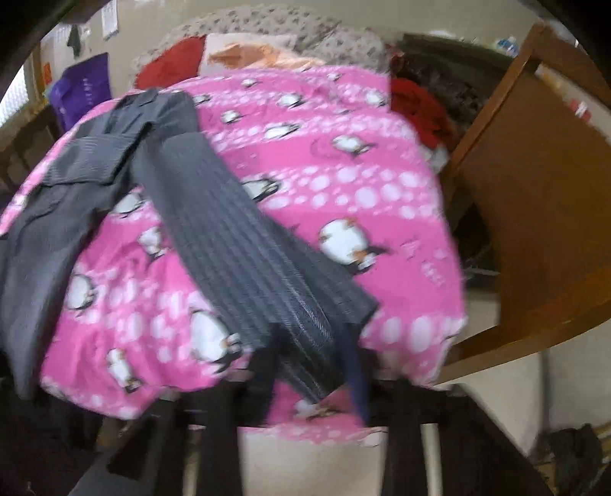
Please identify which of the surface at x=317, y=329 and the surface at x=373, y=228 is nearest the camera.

surface at x=317, y=329

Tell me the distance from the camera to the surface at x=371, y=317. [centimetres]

14.2

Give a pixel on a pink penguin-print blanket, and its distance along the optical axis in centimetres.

x=344, y=183, 19.6 centimetres

